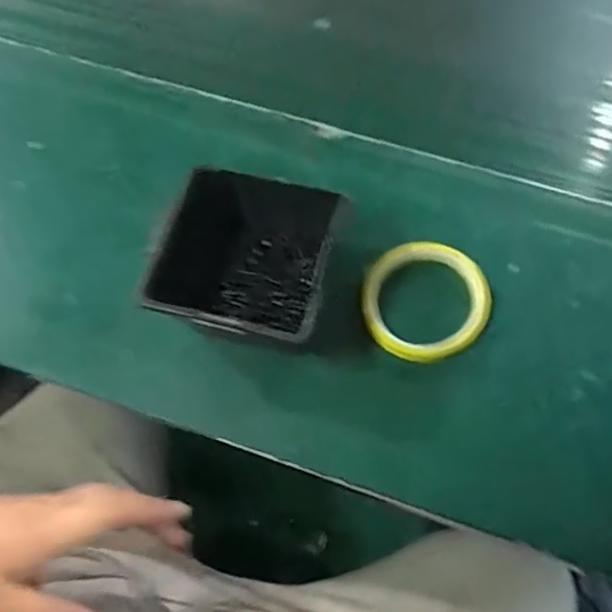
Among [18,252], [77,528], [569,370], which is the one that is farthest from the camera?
[18,252]

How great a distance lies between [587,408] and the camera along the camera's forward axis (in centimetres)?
37.6

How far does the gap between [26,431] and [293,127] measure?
0.38 meters

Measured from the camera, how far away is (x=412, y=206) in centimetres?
46.3

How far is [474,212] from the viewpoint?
0.46 meters

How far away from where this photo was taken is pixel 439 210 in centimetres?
46.0

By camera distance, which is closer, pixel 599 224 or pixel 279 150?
pixel 599 224

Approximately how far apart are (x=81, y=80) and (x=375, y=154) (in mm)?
296

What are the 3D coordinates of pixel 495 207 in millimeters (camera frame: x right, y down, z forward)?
(156, -77, 454)

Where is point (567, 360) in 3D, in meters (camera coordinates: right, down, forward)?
(0.197, 0.042, 0.398)

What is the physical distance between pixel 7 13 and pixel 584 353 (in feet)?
2.13

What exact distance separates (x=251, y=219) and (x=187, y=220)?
0.05 meters

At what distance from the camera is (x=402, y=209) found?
462 millimetres

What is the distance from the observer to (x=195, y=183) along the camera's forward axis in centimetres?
43.8

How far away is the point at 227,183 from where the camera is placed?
43.5cm

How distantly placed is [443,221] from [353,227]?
0.07 meters

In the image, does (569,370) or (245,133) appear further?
(245,133)

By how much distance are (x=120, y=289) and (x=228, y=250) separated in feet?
0.30

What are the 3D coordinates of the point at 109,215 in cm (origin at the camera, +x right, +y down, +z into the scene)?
(-16.3, -7.2, 48.7)

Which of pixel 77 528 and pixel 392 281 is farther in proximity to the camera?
pixel 392 281

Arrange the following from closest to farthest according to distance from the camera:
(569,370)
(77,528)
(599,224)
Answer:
1. (77,528)
2. (569,370)
3. (599,224)

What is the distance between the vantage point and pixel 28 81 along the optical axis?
0.58 m

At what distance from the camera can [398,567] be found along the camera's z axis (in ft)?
1.70
